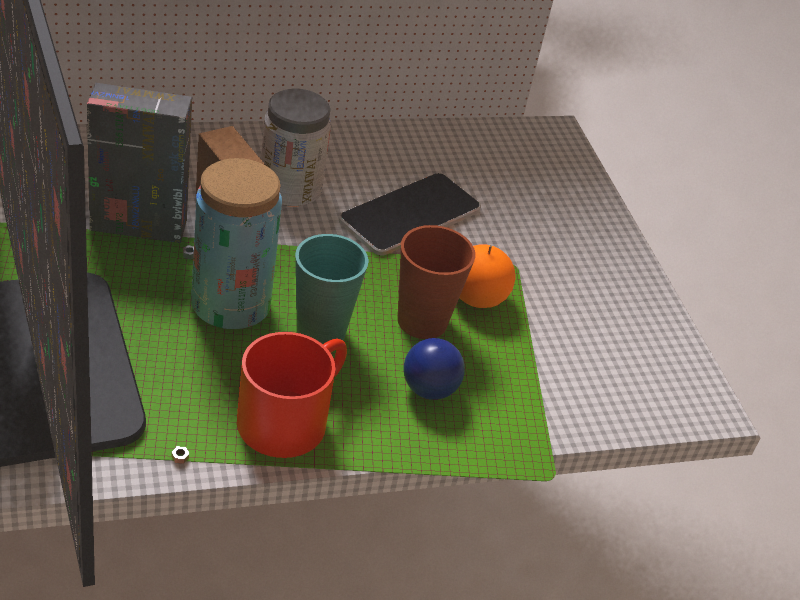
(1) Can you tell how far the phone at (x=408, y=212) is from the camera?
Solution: 136 centimetres
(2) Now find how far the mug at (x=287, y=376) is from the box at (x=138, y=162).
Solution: 26 centimetres
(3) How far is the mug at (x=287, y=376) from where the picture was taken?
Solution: 113 centimetres
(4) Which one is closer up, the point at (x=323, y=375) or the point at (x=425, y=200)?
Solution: The point at (x=323, y=375)
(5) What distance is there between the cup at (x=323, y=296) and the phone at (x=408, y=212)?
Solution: 25 centimetres
